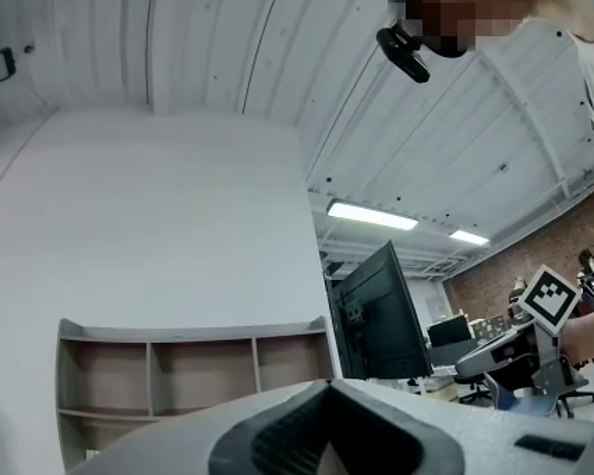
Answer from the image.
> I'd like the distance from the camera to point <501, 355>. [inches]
Around 6.5 in.
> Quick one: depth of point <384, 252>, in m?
Around 1.085 m.
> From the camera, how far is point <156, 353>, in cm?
Around 53.1 cm.
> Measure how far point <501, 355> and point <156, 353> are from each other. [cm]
Around 81.2 cm.
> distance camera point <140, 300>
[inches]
Around 25.8 in.
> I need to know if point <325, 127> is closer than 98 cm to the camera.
Nope.
